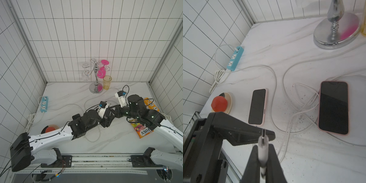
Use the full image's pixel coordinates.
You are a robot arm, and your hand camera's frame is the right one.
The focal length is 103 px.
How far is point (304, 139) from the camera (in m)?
0.317
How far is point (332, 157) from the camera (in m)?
0.271
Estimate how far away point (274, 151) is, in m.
0.083
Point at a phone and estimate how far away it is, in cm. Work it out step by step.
Pixel: (333, 107)
Edge pixels: (333, 81), (333, 133)
Span in the image = 133 - 81 = 52 px
Real span ≈ 14.8 cm
Depth = focal length · real span / span in the image = 103 · 14.8 / 52 = 29.3 cm
